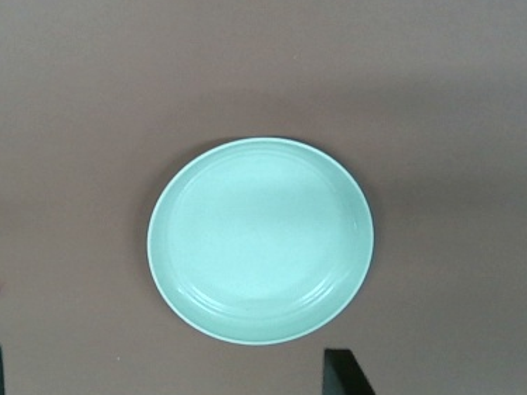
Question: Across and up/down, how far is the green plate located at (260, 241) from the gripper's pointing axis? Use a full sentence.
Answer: To center the green plate located at (260, 241) on the tool axis, the gripper moves 65 millimetres right and 51 millimetres down.

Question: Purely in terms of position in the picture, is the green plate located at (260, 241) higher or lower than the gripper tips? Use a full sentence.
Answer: The green plate located at (260, 241) is higher in the picture.

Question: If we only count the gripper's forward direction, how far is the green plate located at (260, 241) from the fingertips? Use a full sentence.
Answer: The approach depth from the fingertips to the green plate located at (260, 241) is about 331 millimetres.

